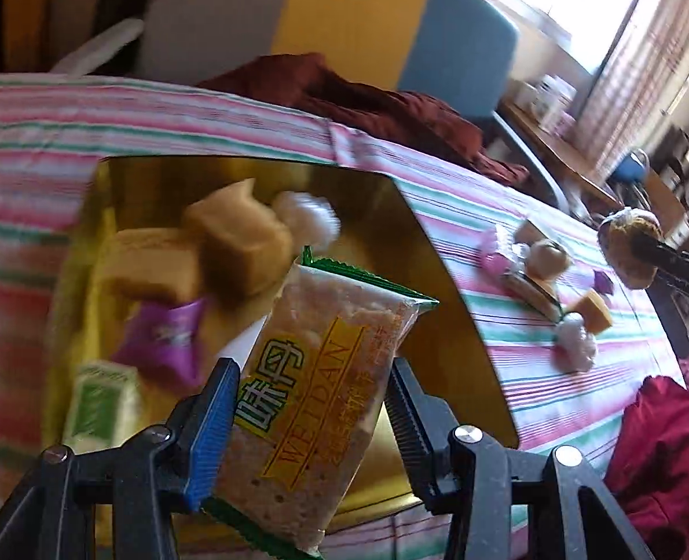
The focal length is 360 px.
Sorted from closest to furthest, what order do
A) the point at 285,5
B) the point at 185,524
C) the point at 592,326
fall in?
the point at 185,524, the point at 592,326, the point at 285,5

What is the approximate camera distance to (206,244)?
23.7 cm

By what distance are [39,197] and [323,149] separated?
1.122 ft

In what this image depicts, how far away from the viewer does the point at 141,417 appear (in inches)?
6.88

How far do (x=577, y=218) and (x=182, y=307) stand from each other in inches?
55.90

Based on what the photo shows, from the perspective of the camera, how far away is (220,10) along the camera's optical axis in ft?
2.307

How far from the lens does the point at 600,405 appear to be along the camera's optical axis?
1.140 feet

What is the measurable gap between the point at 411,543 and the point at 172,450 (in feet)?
0.672

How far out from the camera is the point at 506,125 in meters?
1.051

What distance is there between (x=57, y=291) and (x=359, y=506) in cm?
22.4

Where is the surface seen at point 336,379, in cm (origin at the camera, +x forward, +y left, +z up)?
(10.3, 0.2, -3.0)

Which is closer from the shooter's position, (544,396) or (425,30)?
(544,396)

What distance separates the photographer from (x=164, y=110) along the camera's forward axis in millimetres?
380

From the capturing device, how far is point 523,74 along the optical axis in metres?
1.244

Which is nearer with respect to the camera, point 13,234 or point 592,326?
point 13,234

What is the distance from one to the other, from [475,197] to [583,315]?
0.825 ft

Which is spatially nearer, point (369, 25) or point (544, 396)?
point (544, 396)

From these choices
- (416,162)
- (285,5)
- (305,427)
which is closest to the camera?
(305,427)

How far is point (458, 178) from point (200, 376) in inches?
19.69

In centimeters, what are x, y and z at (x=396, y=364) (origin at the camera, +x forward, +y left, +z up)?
(10.4, -1.6, -2.5)

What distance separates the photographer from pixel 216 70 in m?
0.814

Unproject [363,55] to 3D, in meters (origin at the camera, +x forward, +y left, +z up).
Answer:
(0.863, -0.069, 0.629)

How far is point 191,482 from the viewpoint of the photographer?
6.2cm
